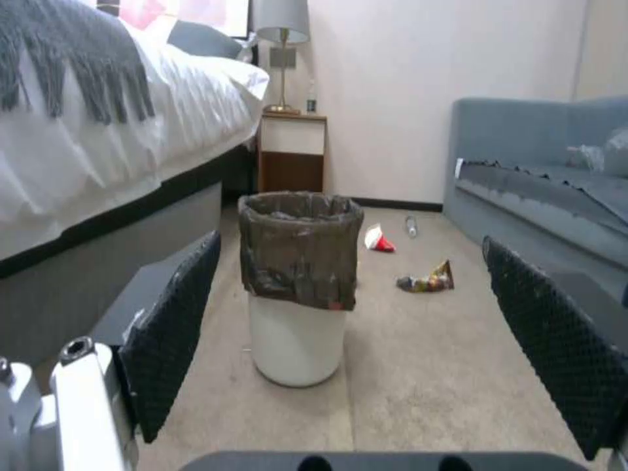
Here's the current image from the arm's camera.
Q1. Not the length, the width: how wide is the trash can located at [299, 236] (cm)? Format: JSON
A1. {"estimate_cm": 20}

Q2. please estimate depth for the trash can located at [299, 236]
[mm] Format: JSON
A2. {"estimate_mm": 531}

